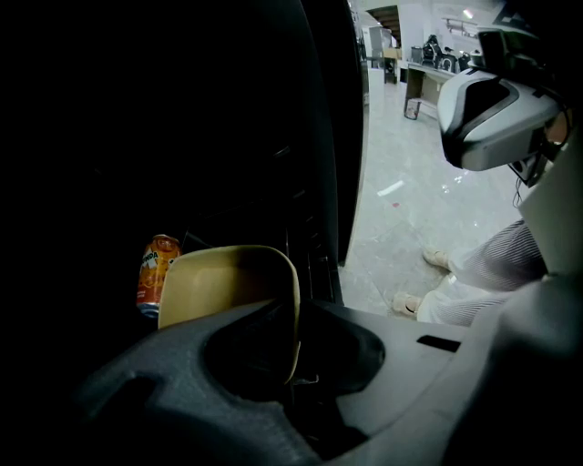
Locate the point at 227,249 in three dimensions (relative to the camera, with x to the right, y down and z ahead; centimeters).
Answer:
(-6.3, 1.6, 12.4)

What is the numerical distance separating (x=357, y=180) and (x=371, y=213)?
68.7cm

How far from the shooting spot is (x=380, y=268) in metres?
0.608

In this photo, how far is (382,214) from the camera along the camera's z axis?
74.1 centimetres

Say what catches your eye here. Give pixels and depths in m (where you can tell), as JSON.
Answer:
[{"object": "tan container", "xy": [227, 288], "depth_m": 0.139}, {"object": "orange soda can", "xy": [157, 274]}]

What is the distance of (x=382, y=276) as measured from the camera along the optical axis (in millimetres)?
589

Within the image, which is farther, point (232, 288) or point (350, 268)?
point (350, 268)

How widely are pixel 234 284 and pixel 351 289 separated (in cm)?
62.2

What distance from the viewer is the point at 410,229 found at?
0.645 m

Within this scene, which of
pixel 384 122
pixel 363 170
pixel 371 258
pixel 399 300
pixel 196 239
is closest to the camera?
pixel 363 170

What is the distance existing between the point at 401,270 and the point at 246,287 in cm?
74.6

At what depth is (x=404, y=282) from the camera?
539mm

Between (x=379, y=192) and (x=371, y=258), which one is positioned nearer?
(x=371, y=258)

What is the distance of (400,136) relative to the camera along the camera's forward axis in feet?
3.363

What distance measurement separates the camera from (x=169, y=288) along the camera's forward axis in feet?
0.423

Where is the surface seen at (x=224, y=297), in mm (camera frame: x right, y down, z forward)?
(-77, 73, 138)

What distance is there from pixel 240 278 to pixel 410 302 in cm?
70.2

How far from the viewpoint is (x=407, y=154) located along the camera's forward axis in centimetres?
91.0
